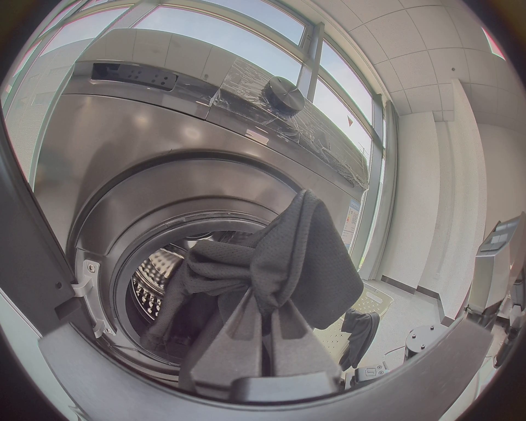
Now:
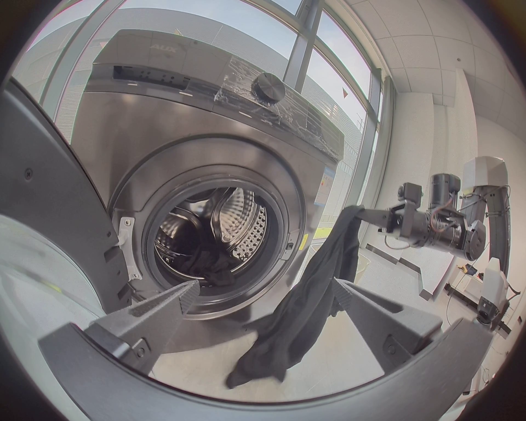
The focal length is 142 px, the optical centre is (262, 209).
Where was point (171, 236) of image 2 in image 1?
[165, 274]
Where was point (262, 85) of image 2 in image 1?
[276, 91]
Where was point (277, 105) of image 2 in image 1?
[295, 118]
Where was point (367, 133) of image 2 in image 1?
[374, 161]
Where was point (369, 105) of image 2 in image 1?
[373, 131]
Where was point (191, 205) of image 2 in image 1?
[188, 243]
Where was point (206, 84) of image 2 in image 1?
[201, 84]
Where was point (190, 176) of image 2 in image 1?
[173, 211]
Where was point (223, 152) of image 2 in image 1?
[222, 179]
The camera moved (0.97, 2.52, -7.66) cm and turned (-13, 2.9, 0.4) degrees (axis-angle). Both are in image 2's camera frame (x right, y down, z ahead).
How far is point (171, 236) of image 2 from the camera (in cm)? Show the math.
Match in image 1: (165, 274)
Lens distortion: too large to triangulate
Depth by eye ≈ 49.7 cm
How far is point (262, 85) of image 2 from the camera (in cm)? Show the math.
Match in image 1: (276, 91)
Lens distortion: too large to triangulate
Depth by eye ≈ 18.9 cm
